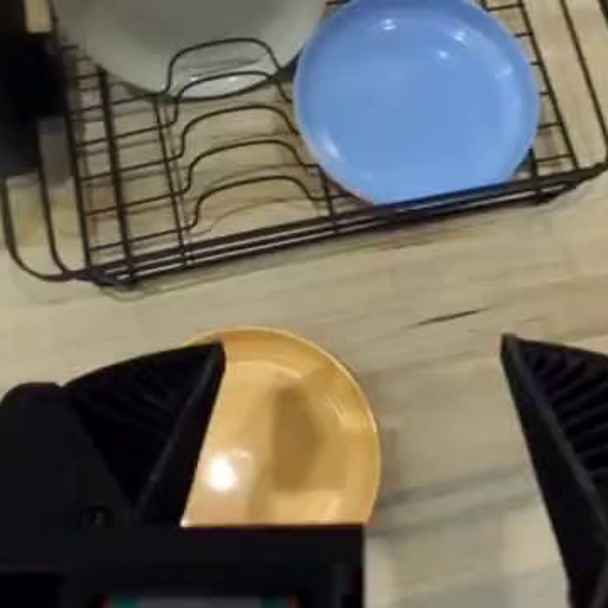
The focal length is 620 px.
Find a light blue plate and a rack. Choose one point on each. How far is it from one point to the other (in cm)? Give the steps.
Light blue plate: pixel (416, 90), depth ≈ 46.9 cm
Rack: pixel (186, 188), depth ≈ 45.7 cm
Offset in the image plane ≈ 18.7 cm
Depth offset = 46.9 - 45.7 = 1.2 cm
Total distance = sqrt(offset in the image plane^2 + depth offset^2) = sqrt(18.7^2 + 1.2^2) = 18.7 cm
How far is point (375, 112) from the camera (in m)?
0.462
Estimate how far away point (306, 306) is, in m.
0.451
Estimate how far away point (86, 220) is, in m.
0.452
